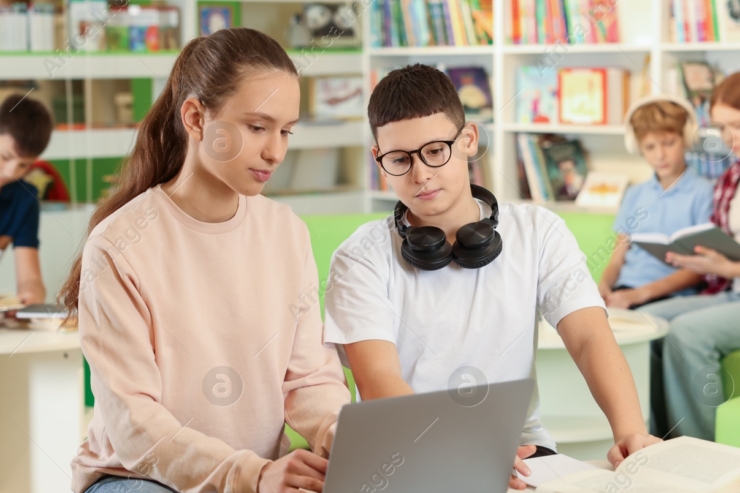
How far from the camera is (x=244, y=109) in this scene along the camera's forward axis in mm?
1637

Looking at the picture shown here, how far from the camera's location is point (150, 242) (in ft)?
5.41

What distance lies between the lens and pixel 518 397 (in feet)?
4.32

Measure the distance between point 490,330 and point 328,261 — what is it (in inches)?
41.9

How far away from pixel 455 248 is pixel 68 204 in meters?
3.48

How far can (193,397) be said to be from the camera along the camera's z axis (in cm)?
164

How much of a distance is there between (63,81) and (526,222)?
3.50 m

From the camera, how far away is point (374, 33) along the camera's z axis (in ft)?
18.0

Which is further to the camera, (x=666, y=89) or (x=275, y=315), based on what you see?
(x=666, y=89)

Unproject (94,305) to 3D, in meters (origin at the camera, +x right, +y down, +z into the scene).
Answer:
(-0.42, 0.09, 1.57)

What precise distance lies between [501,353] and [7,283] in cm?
351

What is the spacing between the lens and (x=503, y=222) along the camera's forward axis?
197 centimetres

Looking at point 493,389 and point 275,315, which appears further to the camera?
point 275,315

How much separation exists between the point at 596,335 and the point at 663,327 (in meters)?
1.32

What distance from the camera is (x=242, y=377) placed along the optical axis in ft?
5.53

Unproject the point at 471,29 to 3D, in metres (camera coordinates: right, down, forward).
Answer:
(0.50, -1.07, 5.20)

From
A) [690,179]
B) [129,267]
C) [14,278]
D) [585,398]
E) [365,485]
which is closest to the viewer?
[365,485]

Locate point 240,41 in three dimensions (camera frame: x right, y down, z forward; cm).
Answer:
(-21, -33, 168)

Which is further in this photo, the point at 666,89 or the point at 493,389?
the point at 666,89

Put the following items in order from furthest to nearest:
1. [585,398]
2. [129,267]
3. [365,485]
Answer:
[585,398] → [129,267] → [365,485]

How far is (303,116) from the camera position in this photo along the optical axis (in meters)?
5.48

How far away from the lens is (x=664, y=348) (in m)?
3.50

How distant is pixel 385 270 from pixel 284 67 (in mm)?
424
